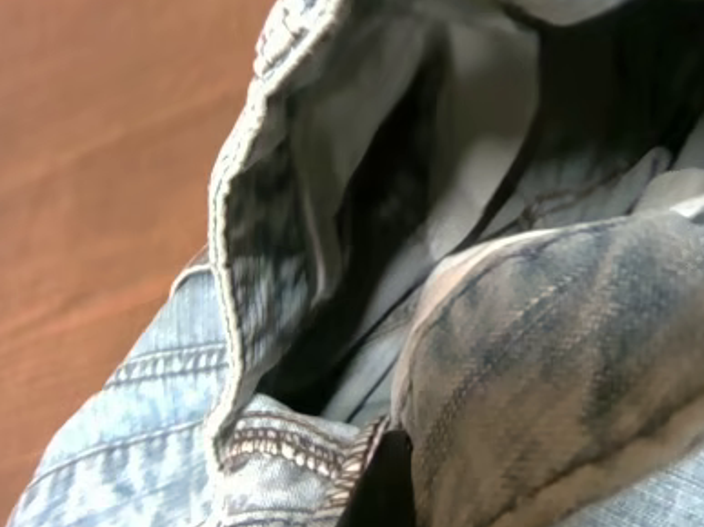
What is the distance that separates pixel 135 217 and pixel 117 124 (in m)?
0.061

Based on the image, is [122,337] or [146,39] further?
[146,39]

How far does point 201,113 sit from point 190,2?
7.4cm

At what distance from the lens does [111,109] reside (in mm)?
366

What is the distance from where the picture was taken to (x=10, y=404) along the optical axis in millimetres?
347

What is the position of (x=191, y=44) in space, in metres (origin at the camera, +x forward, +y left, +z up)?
(0.356, 0.091, 0.127)

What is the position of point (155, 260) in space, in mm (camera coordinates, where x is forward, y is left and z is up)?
(334, 103, 2)

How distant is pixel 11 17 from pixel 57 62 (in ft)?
0.185

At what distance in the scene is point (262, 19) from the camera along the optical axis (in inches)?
13.50

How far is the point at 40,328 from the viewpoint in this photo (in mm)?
351

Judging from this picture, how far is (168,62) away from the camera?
0.359m

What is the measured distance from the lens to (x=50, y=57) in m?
0.392

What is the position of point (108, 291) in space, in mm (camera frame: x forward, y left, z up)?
(340, 129, -15)

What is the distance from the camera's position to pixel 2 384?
0.351m

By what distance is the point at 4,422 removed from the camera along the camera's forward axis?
0.346 meters

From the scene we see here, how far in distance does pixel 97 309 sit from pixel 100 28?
176 mm

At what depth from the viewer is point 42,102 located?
0.386 m

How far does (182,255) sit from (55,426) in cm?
11.1

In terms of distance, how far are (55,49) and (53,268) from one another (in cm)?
14.1
